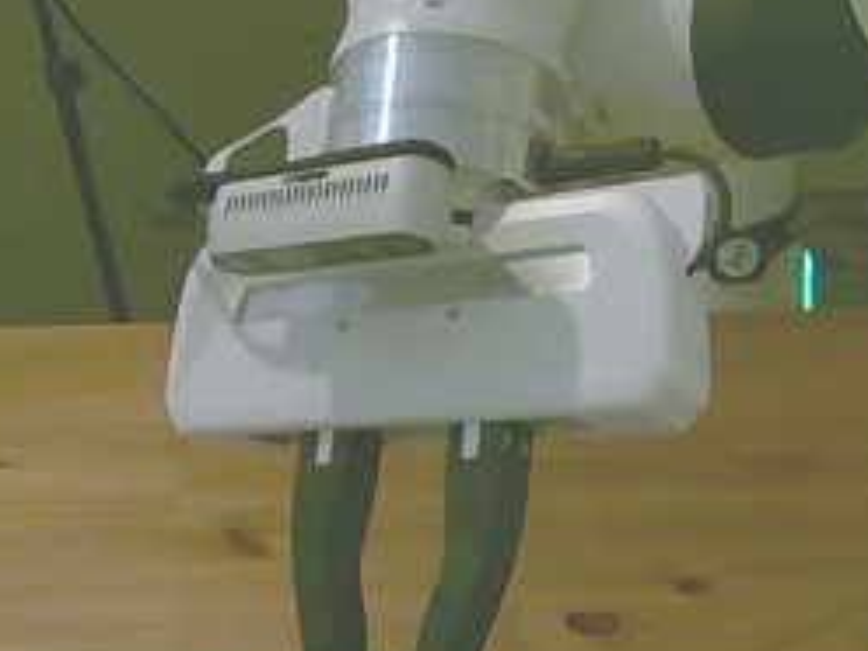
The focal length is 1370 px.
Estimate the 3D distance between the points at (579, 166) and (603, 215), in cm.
3.3
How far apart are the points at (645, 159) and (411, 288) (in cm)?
8.8
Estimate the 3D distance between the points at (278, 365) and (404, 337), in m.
0.052
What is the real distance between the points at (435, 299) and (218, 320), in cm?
9.2
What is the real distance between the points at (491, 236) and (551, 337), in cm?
4.4
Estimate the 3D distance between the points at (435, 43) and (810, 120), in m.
0.143
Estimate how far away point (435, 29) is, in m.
0.454
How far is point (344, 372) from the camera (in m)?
0.459
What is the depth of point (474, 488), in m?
0.431
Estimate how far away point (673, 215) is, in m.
0.424
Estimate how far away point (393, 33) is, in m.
0.451
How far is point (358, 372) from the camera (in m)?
0.456
